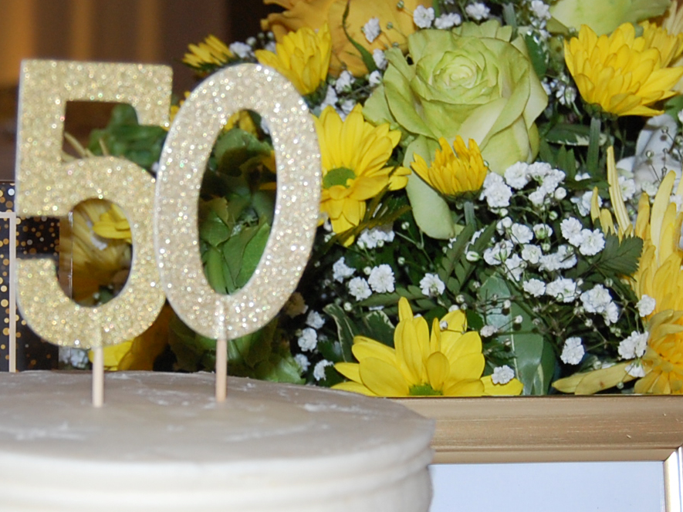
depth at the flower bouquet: 70.1cm.
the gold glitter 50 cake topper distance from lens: 57.1cm.
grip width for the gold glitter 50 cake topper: 8.4cm.
